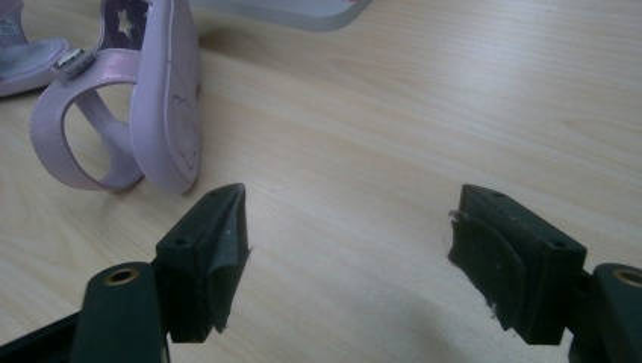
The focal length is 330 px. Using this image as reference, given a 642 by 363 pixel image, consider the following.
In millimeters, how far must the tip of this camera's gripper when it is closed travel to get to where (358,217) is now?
45

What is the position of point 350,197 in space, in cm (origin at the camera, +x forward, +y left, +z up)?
(16.2, -1.5, -0.8)

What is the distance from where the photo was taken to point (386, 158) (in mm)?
175

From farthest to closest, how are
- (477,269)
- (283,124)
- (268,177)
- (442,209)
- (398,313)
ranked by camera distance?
(283,124)
(268,177)
(442,209)
(398,313)
(477,269)

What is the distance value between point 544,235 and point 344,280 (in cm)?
8.5

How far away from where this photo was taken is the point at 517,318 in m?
0.071

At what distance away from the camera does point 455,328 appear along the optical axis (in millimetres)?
122

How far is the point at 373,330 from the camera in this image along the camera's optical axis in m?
0.125

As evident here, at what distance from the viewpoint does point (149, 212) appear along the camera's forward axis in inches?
6.70

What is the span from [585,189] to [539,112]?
0.053 meters

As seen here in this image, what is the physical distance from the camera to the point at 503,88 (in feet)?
0.647

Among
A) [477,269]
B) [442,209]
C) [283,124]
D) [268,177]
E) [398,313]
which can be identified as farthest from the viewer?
[283,124]

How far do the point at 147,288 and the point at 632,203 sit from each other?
0.189m

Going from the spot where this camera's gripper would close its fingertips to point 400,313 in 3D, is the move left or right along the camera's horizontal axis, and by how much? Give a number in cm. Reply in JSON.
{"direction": "right", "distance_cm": 2.2}

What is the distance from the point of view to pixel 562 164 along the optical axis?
16.0 cm

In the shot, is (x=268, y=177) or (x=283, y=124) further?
(x=283, y=124)

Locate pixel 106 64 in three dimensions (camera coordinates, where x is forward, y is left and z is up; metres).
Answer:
(0.149, 0.097, 0.053)

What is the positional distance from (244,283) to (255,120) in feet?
0.342

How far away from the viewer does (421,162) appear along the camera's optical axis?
170 mm

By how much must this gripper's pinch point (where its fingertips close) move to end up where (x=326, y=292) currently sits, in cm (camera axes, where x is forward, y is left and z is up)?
(2.3, 0.6, -3.9)

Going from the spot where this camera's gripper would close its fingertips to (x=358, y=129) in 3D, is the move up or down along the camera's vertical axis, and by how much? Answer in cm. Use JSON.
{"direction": "up", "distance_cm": 3.7}

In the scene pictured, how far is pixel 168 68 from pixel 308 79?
95 mm

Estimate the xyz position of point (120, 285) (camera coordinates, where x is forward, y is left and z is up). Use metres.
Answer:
(0.061, 0.037, -0.019)

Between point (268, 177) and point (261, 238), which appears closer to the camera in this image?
point (261, 238)

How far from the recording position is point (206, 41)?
272 mm

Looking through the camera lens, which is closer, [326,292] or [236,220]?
[236,220]

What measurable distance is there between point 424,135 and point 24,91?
0.995ft
